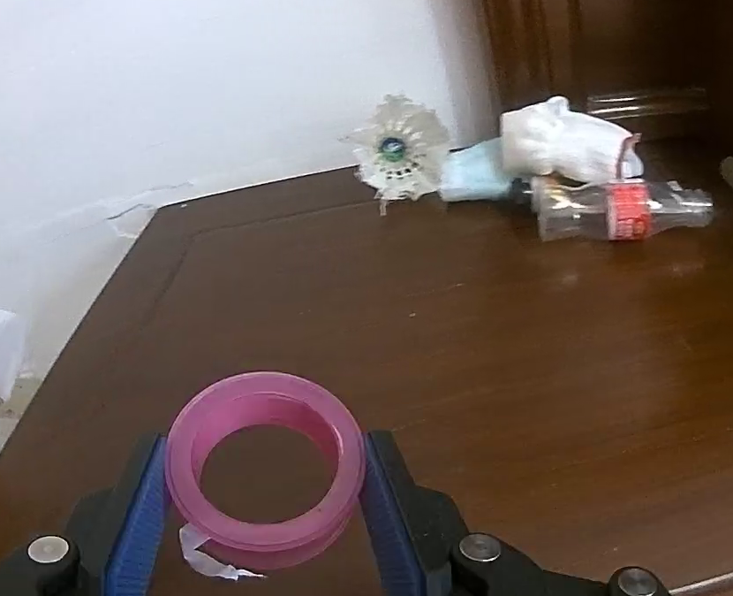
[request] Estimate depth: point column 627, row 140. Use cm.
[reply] Point column 627, row 140 sits about 27.1 centimetres away.
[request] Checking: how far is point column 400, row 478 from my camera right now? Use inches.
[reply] I'd estimate 3.9 inches.
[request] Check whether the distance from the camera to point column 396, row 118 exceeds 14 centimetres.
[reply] Yes
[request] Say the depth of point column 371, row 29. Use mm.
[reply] It's roughly 346 millimetres from the lens.
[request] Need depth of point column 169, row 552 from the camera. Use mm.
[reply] 178 millimetres.
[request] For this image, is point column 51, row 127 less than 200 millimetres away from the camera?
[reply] No
